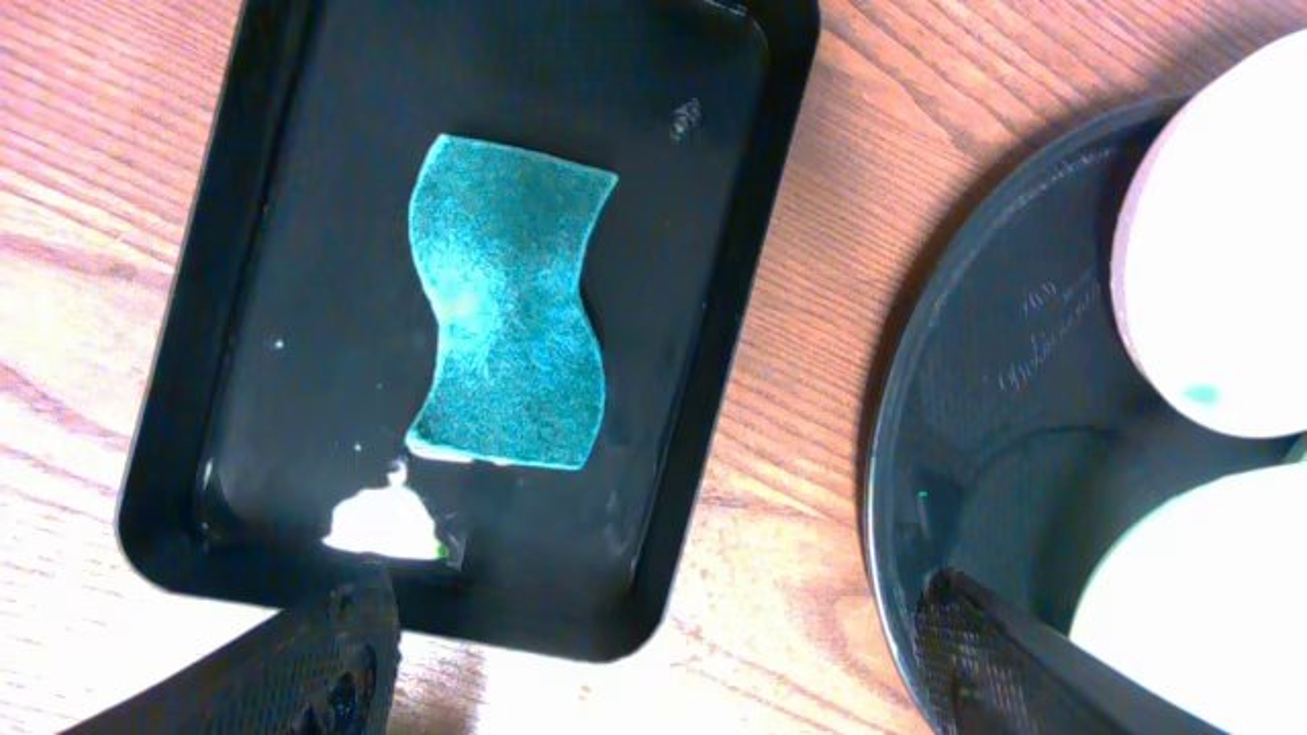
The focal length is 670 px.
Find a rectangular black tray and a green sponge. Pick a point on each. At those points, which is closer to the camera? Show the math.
Rectangular black tray: at (646, 88), depth ≈ 27.0 cm
Green sponge: at (505, 205), depth ≈ 23.9 cm
Compare the depths: 23.9 < 27.0
Closer: green sponge
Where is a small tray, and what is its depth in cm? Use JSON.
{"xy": [1032, 446], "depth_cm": 31.7}
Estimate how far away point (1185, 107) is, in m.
0.289
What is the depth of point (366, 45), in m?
0.248
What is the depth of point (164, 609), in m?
0.252
